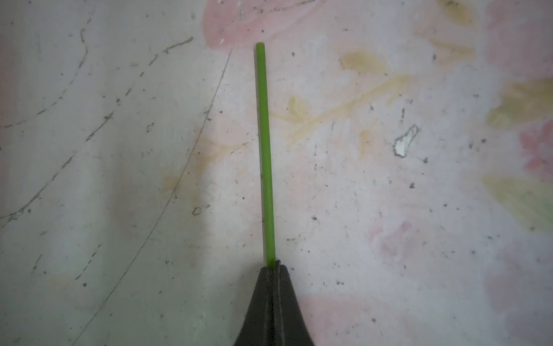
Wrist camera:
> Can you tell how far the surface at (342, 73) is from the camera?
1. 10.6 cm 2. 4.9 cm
1.
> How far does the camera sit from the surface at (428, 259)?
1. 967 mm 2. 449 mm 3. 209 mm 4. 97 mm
4.
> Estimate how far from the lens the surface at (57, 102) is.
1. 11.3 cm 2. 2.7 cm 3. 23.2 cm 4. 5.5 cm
1.
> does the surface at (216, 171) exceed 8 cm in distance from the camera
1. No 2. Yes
2.
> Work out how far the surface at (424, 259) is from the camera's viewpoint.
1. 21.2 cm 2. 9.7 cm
2.
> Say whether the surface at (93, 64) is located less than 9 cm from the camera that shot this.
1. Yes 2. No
2.
